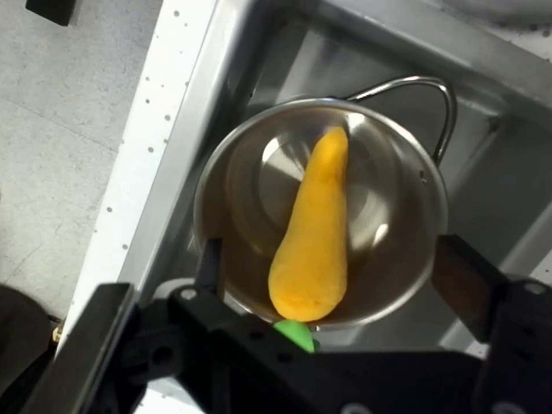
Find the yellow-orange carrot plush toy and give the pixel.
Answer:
(314, 236)

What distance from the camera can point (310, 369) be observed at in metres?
0.083

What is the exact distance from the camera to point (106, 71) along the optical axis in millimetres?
758

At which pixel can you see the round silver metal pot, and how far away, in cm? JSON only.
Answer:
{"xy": [245, 189], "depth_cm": 23.5}

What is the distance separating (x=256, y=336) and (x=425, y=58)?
0.487 feet

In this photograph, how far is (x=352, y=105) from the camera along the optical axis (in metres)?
0.184

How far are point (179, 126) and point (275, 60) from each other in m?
0.066

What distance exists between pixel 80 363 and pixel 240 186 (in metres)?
0.152

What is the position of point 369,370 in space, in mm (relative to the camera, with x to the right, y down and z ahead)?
(20, 35, 91)

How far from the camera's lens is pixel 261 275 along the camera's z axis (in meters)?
0.245

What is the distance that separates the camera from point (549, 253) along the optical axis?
0.702 ft

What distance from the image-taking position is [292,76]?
0.764 ft

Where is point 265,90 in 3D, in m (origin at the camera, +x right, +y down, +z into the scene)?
(-0.006, -0.065, 0.235)

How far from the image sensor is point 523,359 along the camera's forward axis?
0.088 meters

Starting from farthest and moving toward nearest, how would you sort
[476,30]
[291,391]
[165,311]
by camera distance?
[476,30] > [165,311] > [291,391]

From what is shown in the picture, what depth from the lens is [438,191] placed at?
0.199m

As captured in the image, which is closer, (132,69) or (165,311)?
(165,311)

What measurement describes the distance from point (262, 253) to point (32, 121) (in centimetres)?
75.2

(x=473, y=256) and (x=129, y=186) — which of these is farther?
(x=129, y=186)
